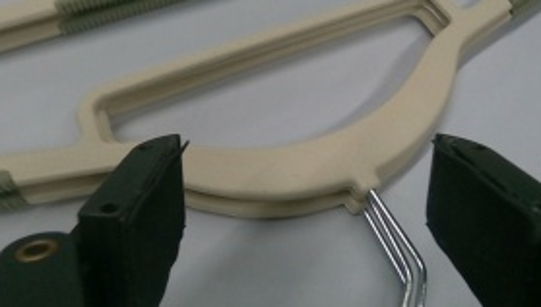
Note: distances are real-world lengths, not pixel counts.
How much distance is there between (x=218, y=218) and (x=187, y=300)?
0.027 meters

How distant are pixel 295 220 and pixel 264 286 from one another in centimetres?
2.3

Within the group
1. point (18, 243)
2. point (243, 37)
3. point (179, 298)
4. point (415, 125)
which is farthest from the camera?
point (243, 37)

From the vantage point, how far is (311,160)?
0.467ft

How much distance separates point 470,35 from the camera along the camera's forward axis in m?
0.175

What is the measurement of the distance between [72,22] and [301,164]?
11.8 cm

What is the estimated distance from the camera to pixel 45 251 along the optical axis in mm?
67

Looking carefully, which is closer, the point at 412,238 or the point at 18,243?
the point at 18,243

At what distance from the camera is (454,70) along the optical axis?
6.49 inches

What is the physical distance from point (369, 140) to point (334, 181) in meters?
0.020

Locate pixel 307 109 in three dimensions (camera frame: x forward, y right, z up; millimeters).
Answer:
(162, 14, 17)

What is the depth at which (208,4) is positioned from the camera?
18.8 cm

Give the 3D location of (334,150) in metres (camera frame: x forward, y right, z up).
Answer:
(0.144, 0.022, 0.001)

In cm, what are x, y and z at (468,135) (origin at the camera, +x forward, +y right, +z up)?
(15.9, 7.4, 0.7)

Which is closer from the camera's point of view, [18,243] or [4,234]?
[18,243]

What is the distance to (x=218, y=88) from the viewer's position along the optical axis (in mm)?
165

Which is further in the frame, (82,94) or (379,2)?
(379,2)

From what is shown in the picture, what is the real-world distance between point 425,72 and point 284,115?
5.7 centimetres

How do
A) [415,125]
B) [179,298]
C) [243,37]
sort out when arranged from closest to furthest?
[179,298]
[415,125]
[243,37]

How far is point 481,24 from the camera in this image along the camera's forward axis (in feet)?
0.584

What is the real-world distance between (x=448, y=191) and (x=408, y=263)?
0.165 feet

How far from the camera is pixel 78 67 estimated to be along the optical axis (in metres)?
0.169

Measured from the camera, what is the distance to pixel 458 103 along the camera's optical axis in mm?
165
